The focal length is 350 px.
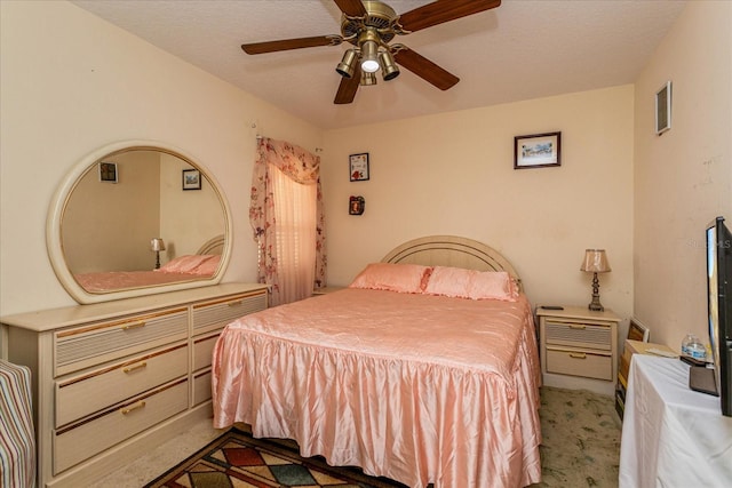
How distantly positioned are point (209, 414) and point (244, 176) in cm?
194

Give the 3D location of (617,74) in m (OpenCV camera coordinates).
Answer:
(2.00, -1.35, 2.76)

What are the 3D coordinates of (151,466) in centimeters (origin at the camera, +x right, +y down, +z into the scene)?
(-116, 120, 187)

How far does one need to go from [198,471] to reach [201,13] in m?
2.55

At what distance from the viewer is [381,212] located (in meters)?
3.97

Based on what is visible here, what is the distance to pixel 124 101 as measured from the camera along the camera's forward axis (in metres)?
2.21

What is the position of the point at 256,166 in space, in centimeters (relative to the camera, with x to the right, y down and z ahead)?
(-102, -73, 323)

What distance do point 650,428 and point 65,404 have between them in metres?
2.53

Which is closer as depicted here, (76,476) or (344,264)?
(76,476)

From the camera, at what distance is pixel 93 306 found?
6.48 feet

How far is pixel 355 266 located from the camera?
4.14 metres

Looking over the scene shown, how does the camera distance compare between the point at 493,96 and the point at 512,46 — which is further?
the point at 493,96

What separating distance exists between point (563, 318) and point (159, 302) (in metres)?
2.93

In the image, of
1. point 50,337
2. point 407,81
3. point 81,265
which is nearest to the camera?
point 50,337

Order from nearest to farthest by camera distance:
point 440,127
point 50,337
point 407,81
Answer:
point 50,337 < point 407,81 < point 440,127

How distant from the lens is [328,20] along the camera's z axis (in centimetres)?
209

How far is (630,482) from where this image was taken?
147 cm

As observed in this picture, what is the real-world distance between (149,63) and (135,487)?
2.54 metres

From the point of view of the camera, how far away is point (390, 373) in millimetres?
1607

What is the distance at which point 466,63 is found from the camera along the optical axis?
2.58 metres

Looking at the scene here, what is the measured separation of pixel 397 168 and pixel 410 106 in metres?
0.68

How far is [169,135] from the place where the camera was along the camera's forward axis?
250cm

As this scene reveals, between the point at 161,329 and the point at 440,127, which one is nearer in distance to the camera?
the point at 161,329
